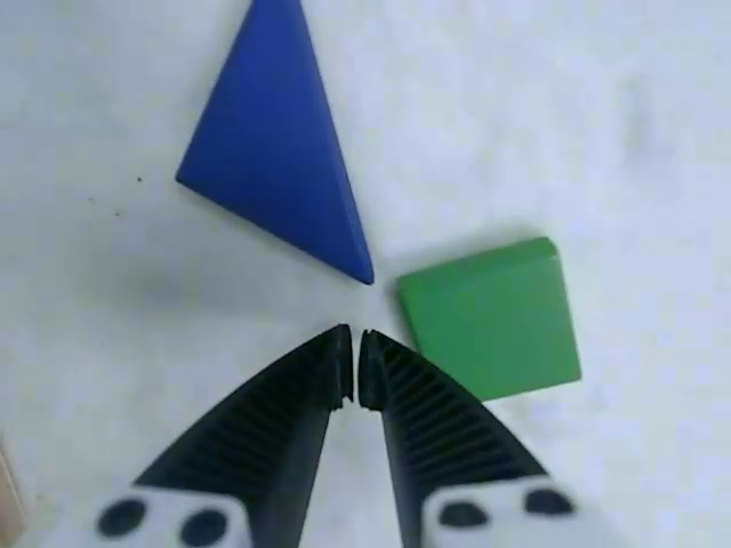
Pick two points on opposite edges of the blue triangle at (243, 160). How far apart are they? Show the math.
Real span: about 3.5 cm
Edges: (176, 179), (336, 135)
Span in the image = sqrt((336 - 176)^2 + (179 - 135)^2) = 166 px
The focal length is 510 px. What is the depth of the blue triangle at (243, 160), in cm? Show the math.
Depth = focal length * real span / span in the image = 510 * 3.5 / 166 = 10.8 cm
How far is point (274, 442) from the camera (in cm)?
9.1
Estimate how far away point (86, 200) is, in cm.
11.7
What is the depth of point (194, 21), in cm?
10.1
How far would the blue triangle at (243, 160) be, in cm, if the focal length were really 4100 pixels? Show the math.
Depth = focal length * real span / span in the image = 4100 * 3.5 / 166 = 86.4 cm
